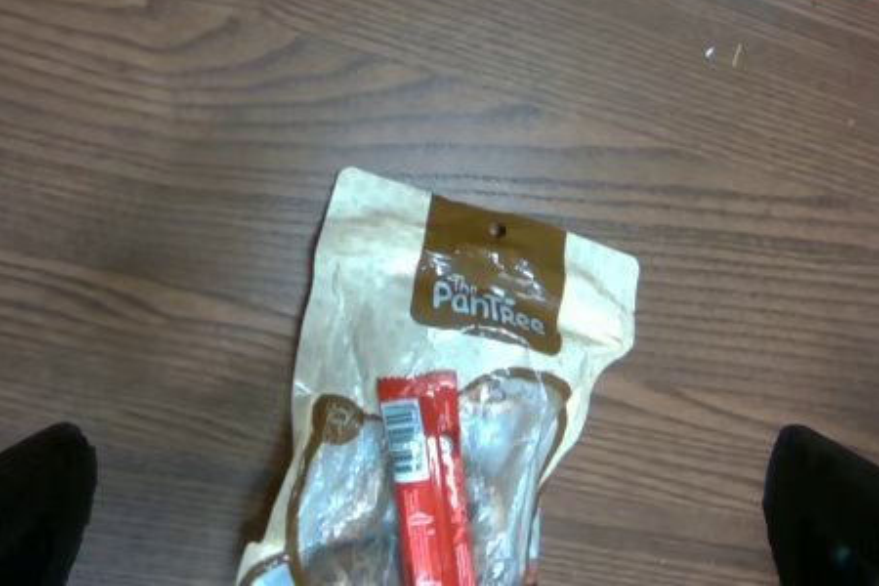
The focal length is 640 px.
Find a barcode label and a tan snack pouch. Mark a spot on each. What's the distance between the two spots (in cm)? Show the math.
Barcode label: at (401, 411), depth ≈ 26.4 cm
Tan snack pouch: at (461, 290), depth ≈ 27.7 cm
Gap in the image plane ≈ 5.6 cm
Depth gap = 27.7 − 26.4 = 1.3 cm
Total distance = √(gap in the image plane² + depth gap²) = √(5.6² + 1.3²) = 5.7 cm
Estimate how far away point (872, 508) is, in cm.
6.5
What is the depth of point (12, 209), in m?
0.260
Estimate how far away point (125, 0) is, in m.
0.273
